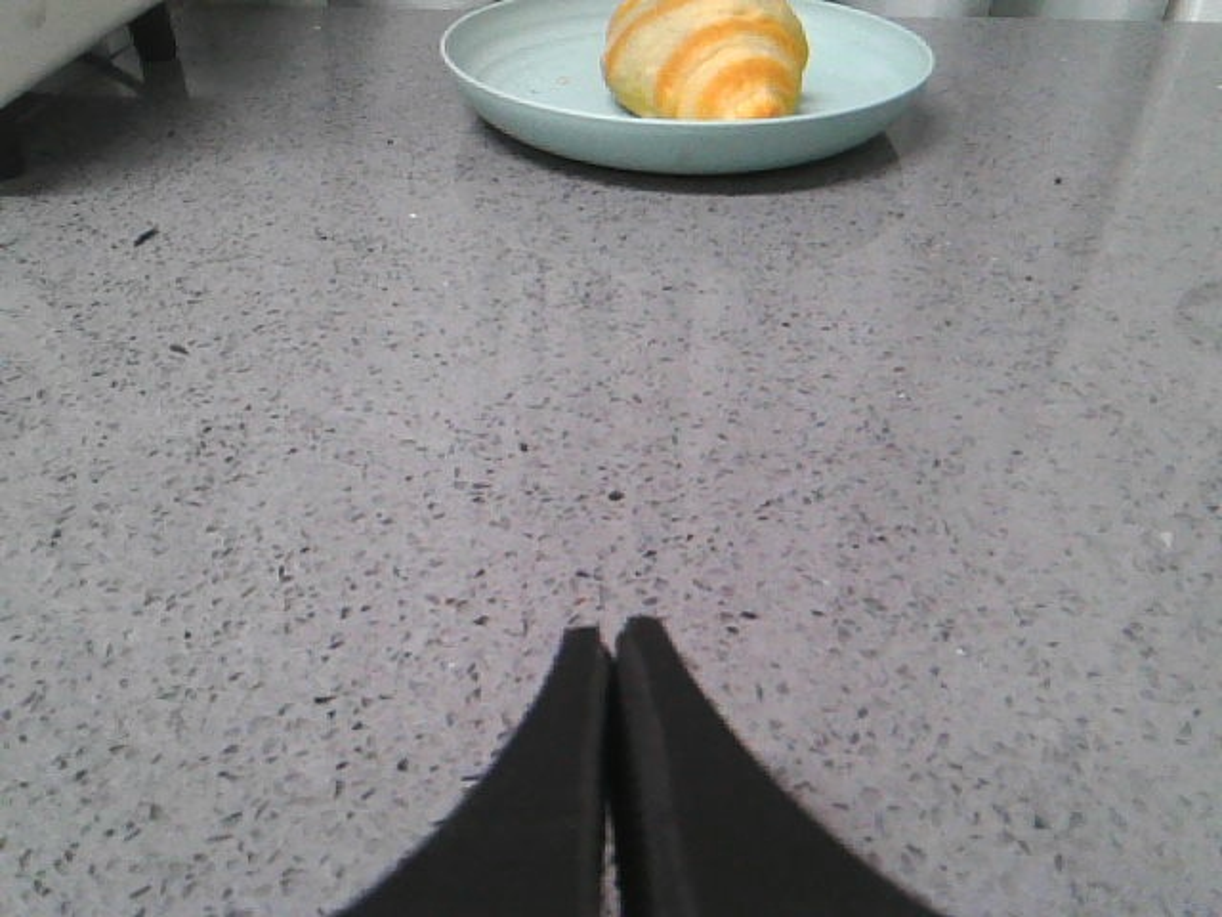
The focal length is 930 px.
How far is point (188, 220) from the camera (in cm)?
31.2
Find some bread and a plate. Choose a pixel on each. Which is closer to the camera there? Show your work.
Bread: pixel (705, 54), depth ≈ 35.0 cm
Plate: pixel (537, 79), depth ≈ 43.2 cm
Depths: 35.0 < 43.2
Closer to the camera: bread
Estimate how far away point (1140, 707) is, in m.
0.166
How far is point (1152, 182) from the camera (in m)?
0.356
